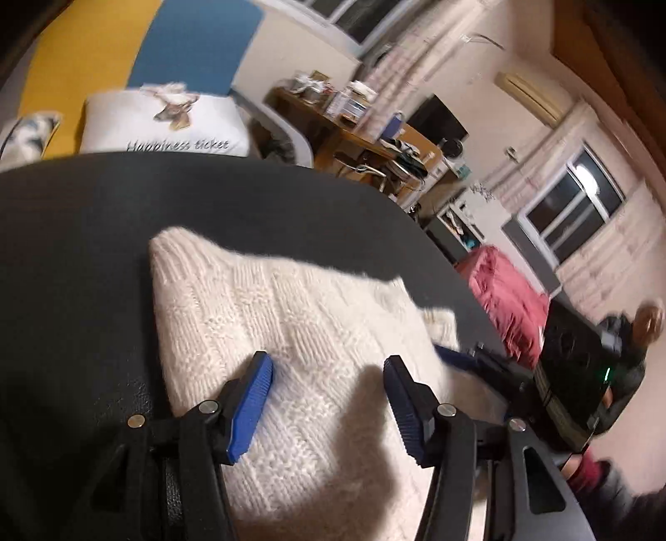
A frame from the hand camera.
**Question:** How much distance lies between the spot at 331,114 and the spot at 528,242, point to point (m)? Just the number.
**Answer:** 2.42

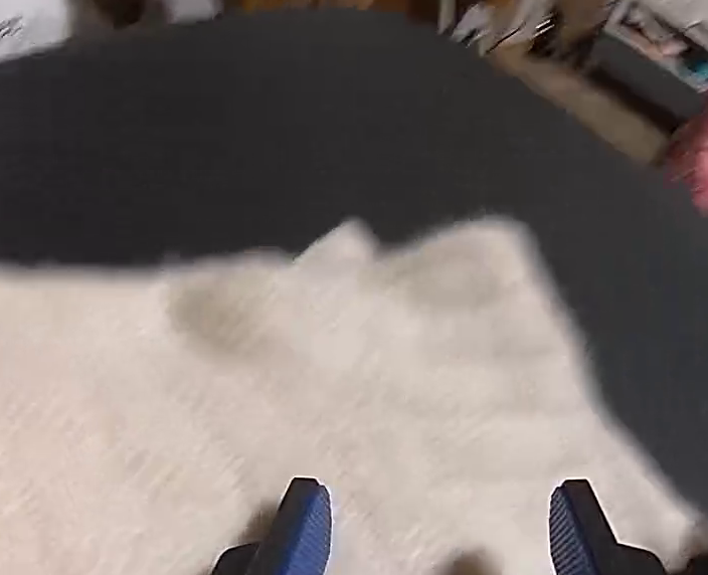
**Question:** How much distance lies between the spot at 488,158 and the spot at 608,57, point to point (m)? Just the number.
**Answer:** 2.28

